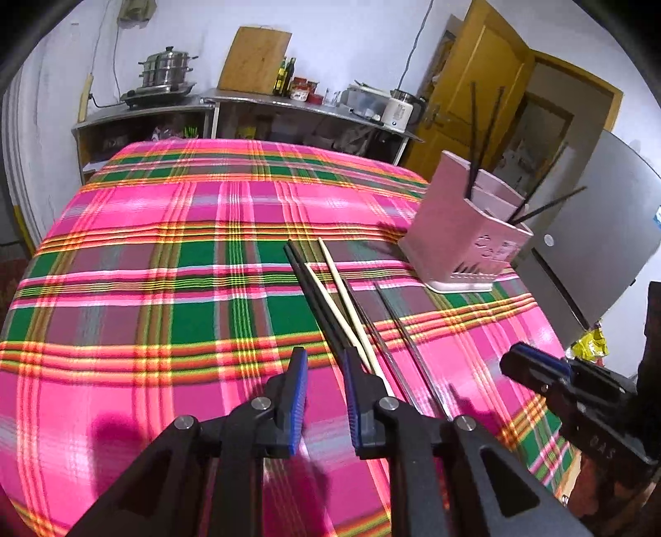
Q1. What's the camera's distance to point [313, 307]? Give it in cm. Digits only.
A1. 21.4

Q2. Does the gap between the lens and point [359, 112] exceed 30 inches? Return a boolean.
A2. true

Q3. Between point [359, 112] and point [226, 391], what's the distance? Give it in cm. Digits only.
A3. 157.5

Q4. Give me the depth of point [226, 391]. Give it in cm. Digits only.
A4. 14.7

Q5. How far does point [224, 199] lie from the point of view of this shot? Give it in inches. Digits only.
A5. 11.3

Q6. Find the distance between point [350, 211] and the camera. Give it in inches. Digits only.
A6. 13.5

